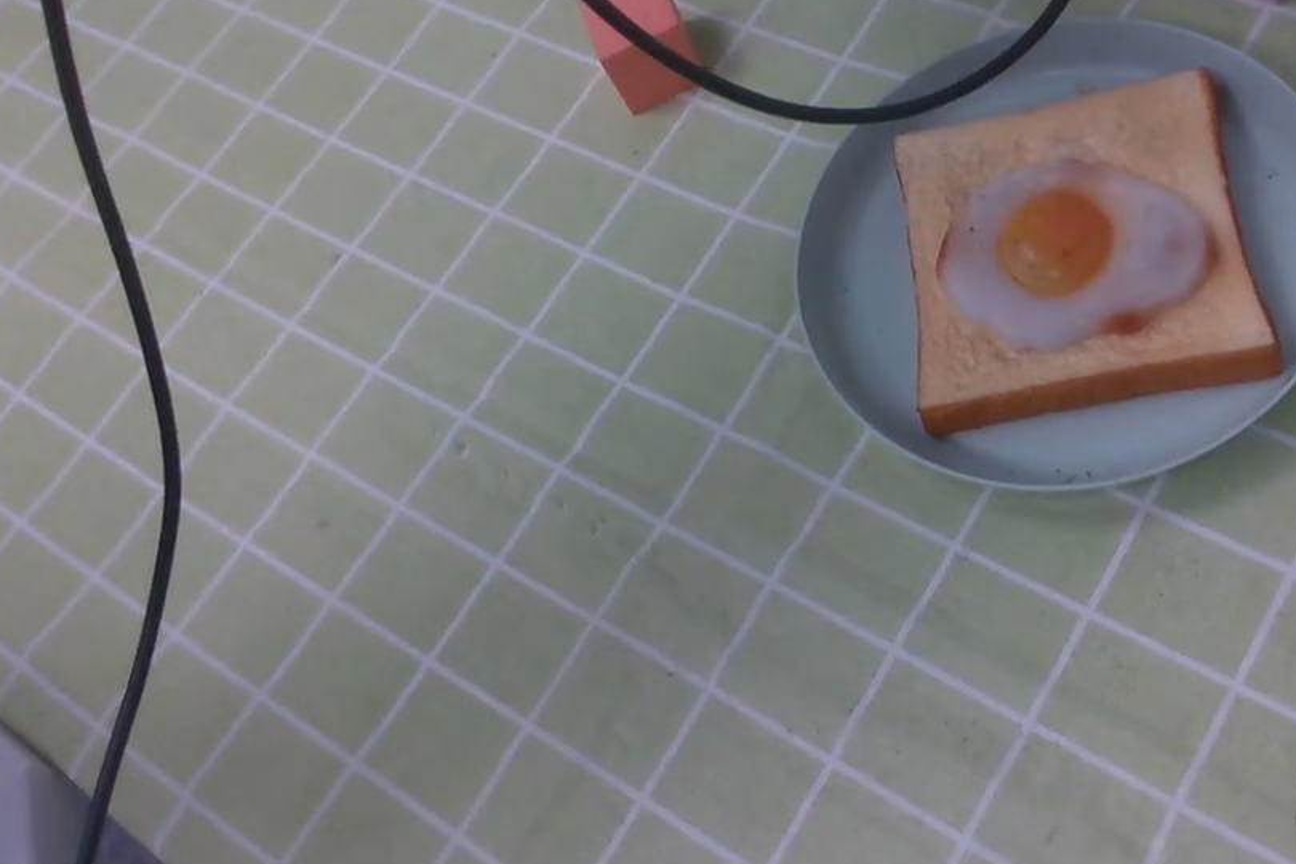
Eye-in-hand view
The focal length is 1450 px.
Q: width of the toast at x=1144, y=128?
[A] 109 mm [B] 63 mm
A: A
